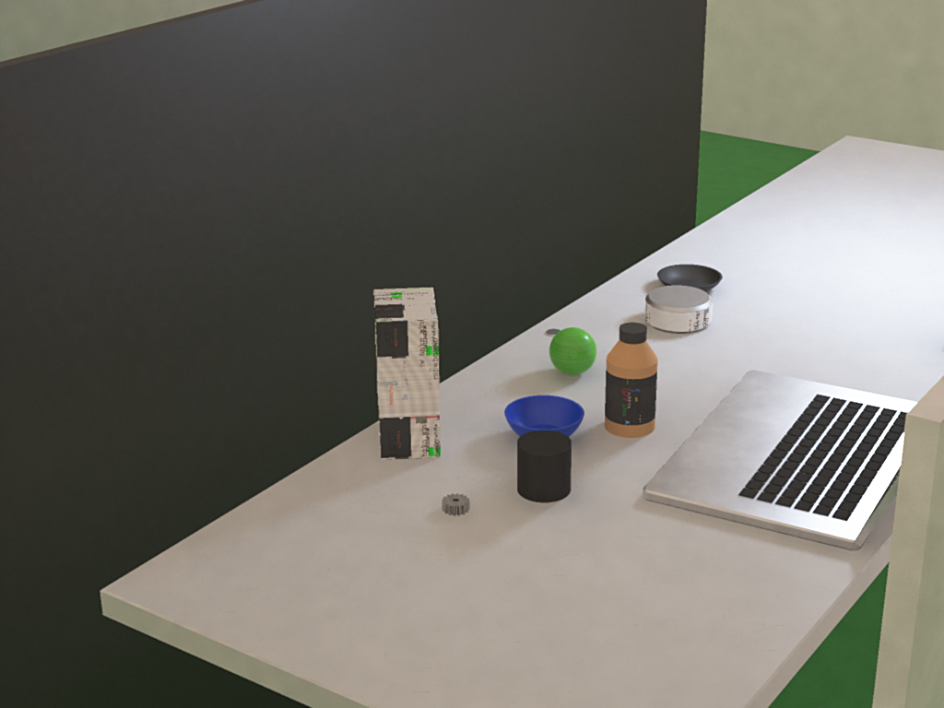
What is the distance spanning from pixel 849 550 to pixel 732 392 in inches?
13.13

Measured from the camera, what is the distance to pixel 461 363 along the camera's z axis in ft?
7.955

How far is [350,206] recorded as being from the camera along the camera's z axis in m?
2.101

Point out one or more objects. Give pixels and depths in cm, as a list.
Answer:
- box [407, 373]: 162.3 cm
- cylinder [544, 466]: 155.8 cm

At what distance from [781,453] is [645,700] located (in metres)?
0.446

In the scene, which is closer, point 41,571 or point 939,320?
point 41,571

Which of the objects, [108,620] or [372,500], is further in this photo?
[108,620]

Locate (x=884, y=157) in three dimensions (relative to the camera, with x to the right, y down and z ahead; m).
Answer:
(0.700, -0.334, 2.646)

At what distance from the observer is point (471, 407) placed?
177.7 centimetres

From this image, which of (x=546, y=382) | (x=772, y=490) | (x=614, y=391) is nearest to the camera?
(x=772, y=490)

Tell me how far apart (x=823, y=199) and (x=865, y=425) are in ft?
2.692

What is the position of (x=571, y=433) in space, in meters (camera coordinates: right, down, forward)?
(0.107, 0.086, 1.679)

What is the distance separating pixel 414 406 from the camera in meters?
1.639

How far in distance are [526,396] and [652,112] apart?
1.166 m

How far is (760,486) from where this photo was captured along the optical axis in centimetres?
157.6

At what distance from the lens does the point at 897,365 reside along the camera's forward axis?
6.140ft

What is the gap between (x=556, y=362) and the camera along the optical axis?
1.835 metres

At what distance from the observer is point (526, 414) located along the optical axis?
172.9cm
